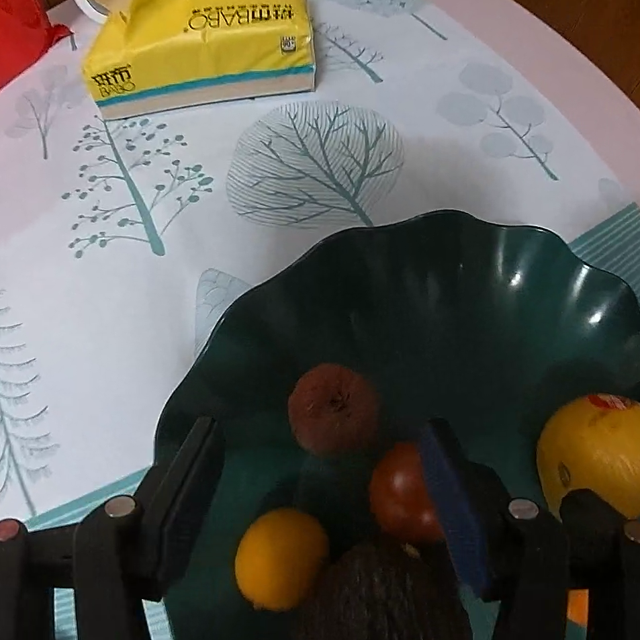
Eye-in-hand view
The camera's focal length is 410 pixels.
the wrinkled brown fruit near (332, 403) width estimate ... 3 centimeters.
